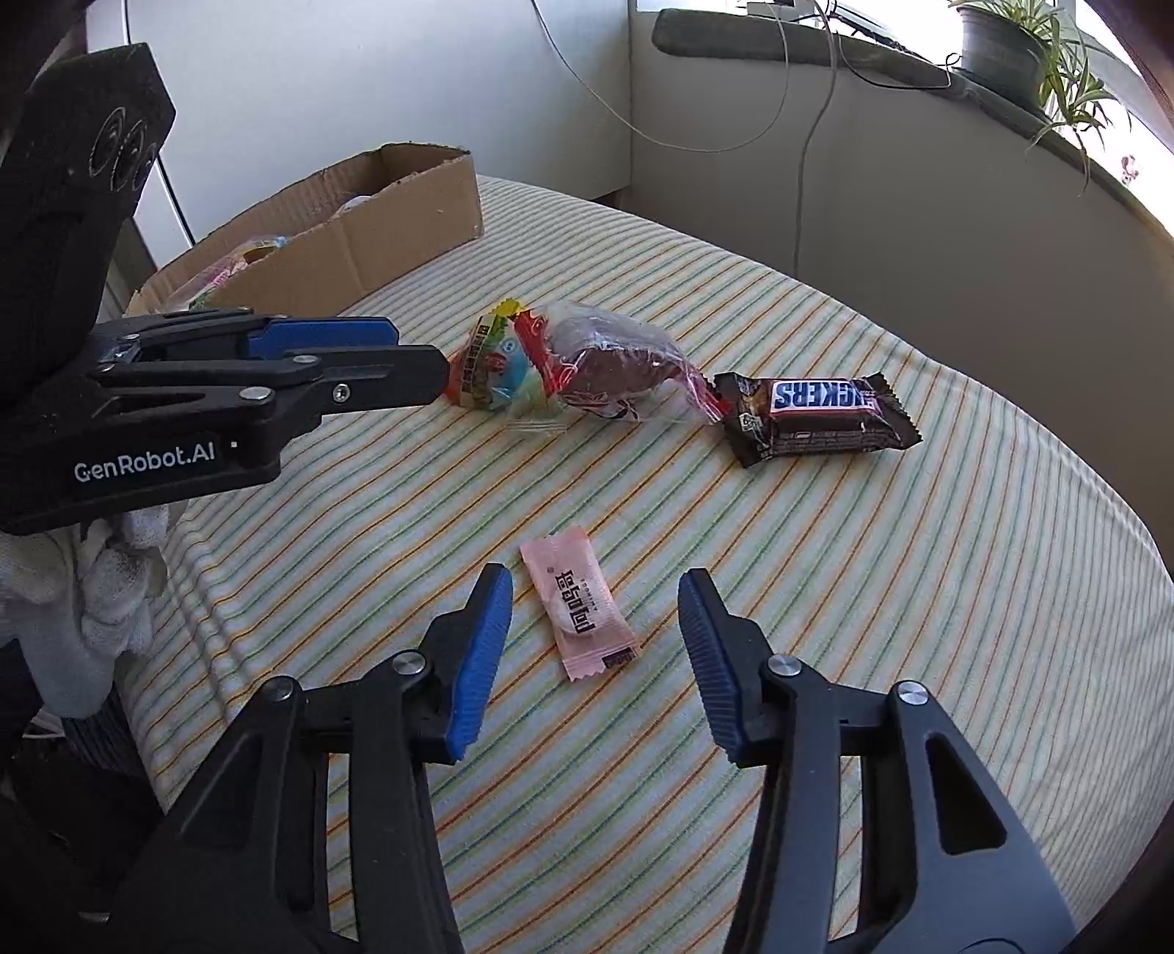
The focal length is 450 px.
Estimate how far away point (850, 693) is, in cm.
6.9
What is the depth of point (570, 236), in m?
0.27
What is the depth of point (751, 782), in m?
0.10
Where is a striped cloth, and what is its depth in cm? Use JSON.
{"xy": [556, 849], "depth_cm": 8.8}
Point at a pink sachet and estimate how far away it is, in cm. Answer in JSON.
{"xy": [593, 637], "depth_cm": 12.3}
